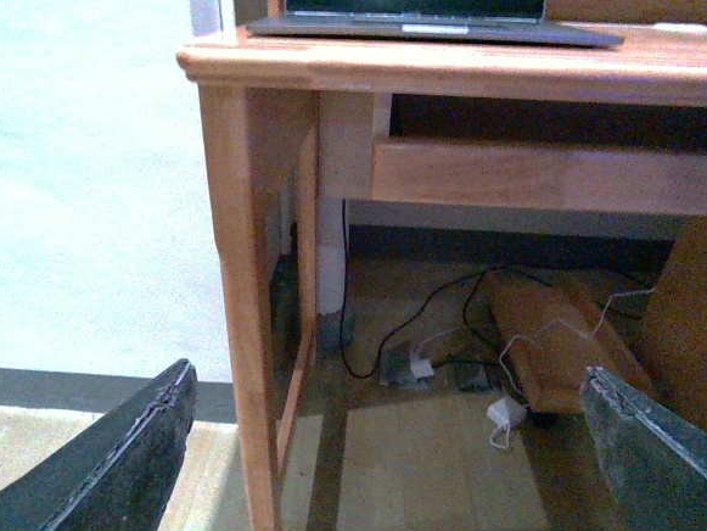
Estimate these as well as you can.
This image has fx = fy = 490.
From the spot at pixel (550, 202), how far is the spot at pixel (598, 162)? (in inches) about 1.7 inches
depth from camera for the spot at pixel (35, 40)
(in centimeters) about 60.7 centimeters
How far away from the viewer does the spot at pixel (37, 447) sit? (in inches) about 34.7 inches
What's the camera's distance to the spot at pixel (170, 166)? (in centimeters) about 68.4 centimeters
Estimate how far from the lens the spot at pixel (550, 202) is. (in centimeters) about 37.4 centimeters
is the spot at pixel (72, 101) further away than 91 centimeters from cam nope
